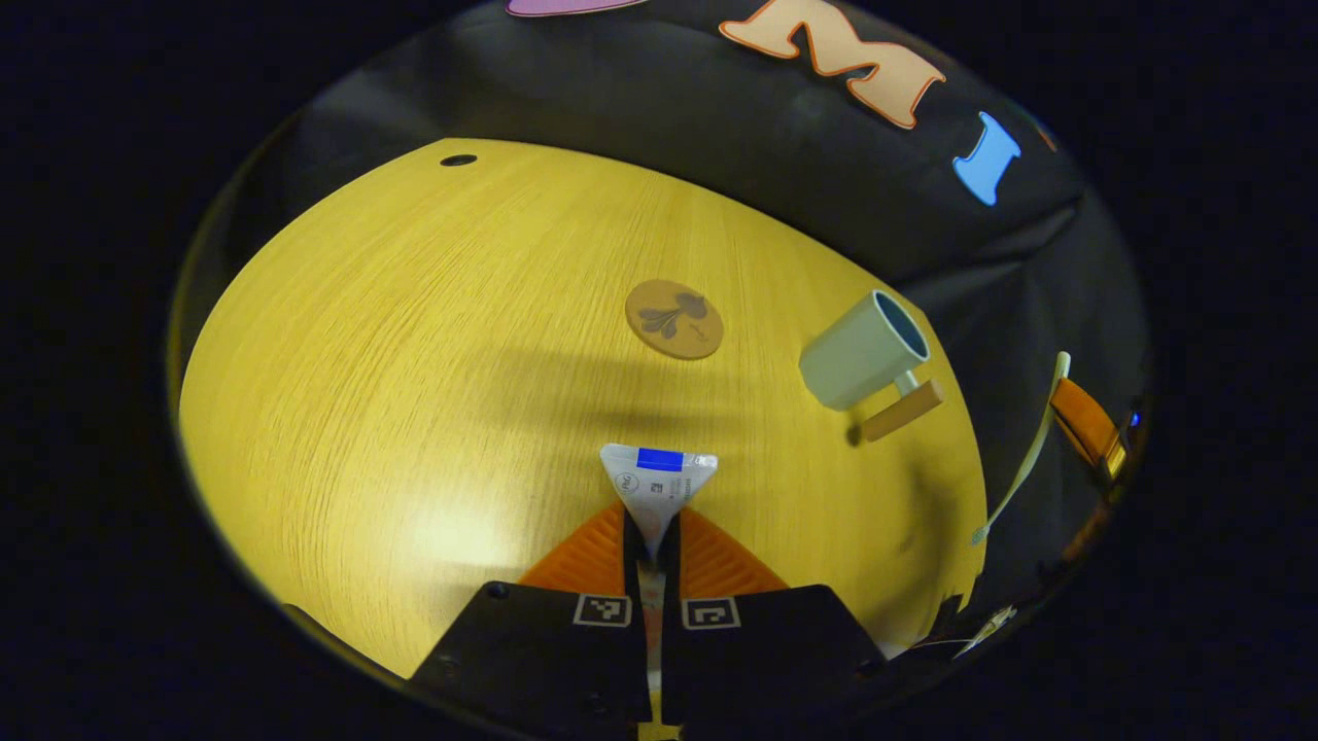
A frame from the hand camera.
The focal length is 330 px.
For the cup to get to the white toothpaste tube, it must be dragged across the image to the left.
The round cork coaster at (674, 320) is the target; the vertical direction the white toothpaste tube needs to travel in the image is up.
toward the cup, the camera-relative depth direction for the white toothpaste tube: farther
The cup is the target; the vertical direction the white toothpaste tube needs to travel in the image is up.
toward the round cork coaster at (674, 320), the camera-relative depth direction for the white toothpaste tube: farther
